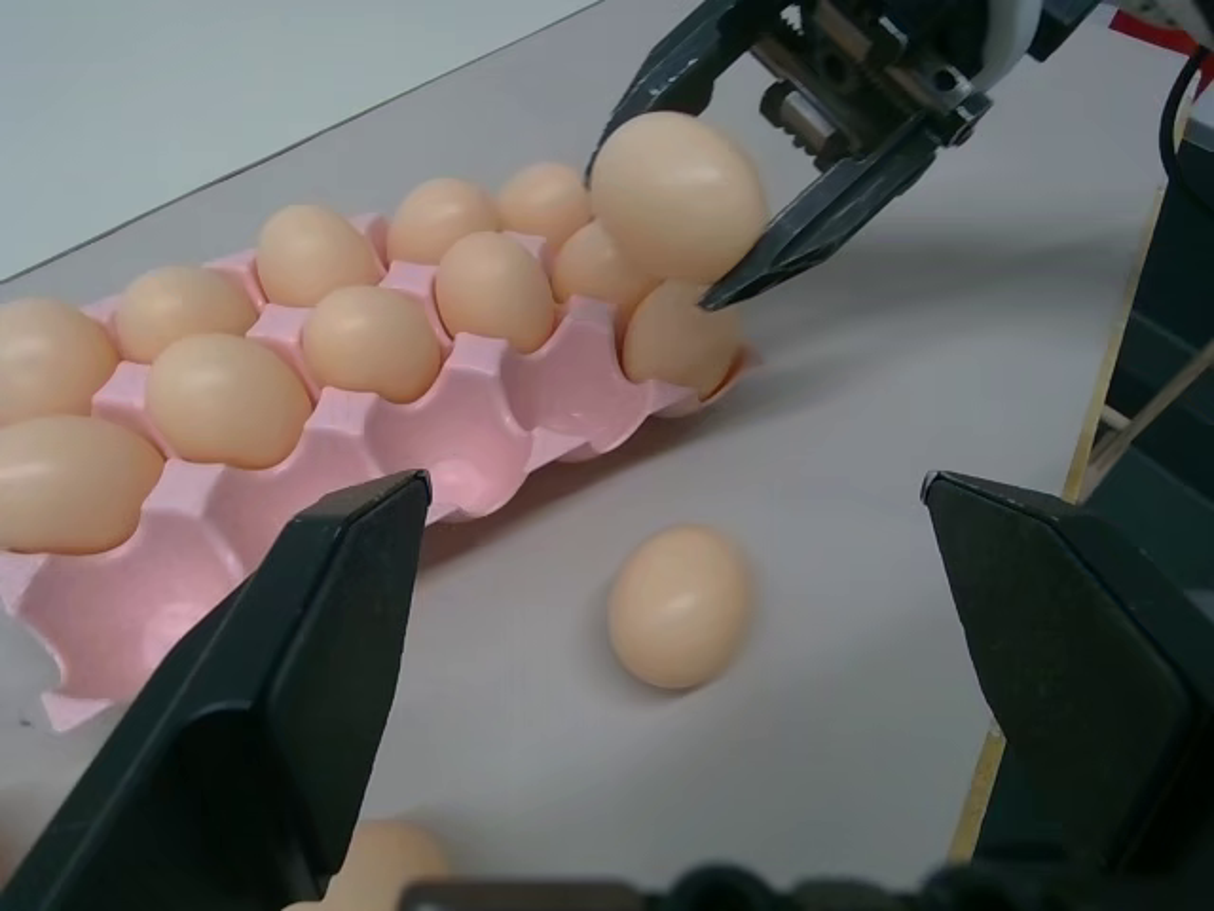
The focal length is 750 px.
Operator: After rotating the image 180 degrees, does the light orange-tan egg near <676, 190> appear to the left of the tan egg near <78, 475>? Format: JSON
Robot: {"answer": "yes"}
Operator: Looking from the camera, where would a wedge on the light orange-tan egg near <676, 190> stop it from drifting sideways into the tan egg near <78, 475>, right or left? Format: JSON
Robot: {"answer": "left"}
